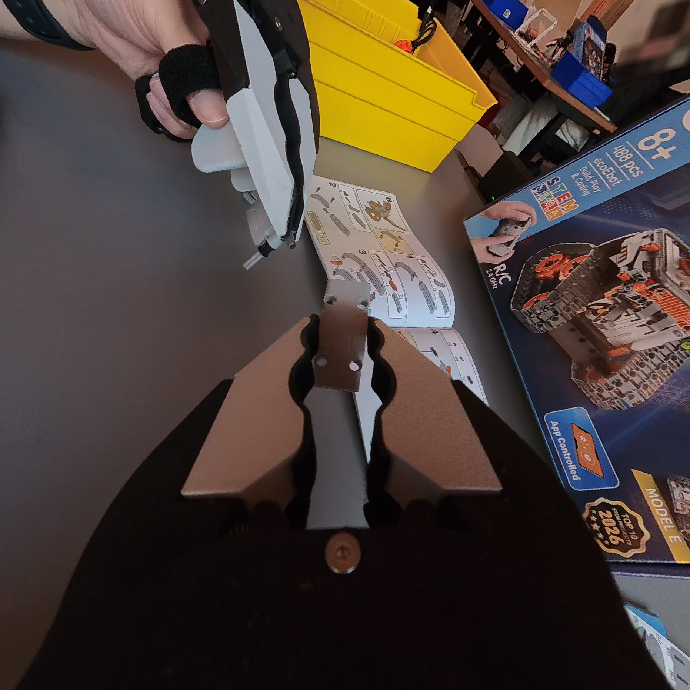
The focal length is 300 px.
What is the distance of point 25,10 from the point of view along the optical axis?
0.17 meters

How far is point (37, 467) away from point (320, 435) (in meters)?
0.13

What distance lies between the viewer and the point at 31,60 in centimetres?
22.5

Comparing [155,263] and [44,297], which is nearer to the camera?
[44,297]

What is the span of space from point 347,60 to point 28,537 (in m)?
0.40

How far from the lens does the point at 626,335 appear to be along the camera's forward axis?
0.21 metres

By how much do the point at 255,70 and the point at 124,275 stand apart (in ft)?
0.43

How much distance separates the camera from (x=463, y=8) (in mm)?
2850

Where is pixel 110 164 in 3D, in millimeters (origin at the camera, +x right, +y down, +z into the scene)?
(-165, -127, 212)

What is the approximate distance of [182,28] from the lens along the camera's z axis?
151 mm

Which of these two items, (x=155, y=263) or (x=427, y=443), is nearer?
(x=427, y=443)

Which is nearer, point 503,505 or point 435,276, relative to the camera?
point 503,505

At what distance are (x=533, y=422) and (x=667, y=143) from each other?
249mm

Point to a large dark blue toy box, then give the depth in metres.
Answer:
(608, 336), 0.217 metres

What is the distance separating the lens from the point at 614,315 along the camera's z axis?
0.22 metres

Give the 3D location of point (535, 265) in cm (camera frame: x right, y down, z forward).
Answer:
(17.1, -7.2, 26.6)

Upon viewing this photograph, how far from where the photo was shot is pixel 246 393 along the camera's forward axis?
0.293 feet

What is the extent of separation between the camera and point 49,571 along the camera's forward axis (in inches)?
4.53
